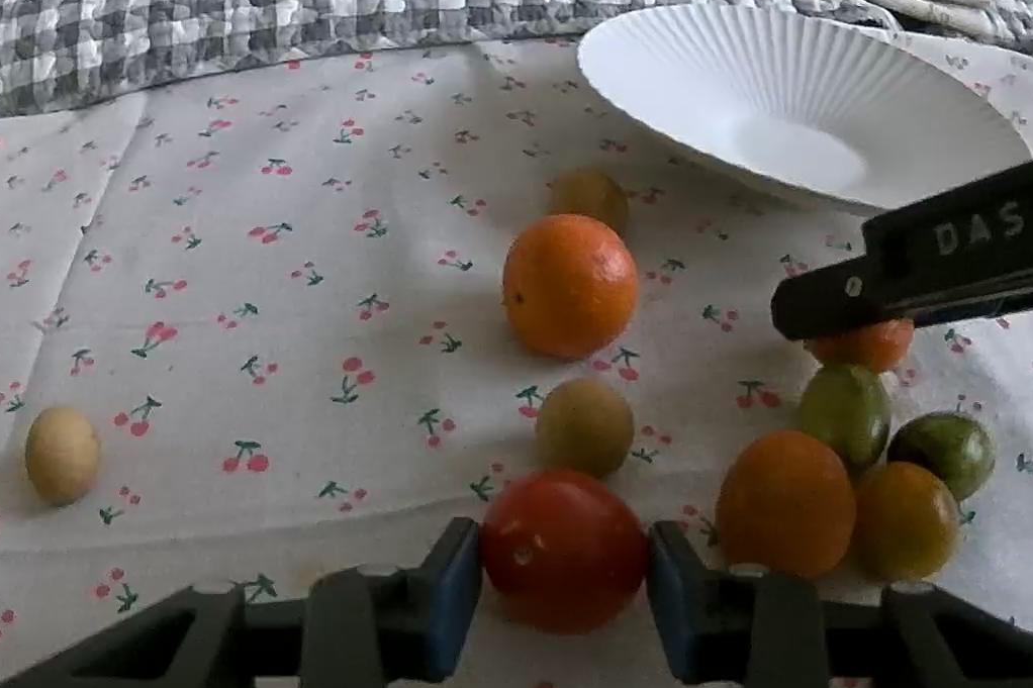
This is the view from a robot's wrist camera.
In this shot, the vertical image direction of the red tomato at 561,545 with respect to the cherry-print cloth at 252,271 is down.
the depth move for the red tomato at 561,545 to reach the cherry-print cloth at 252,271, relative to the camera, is farther
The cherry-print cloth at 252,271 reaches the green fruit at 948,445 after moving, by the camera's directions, 21.8 cm to the right, 5.5 cm down and 7.6 cm back.
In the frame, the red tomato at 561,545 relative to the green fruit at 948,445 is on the left.
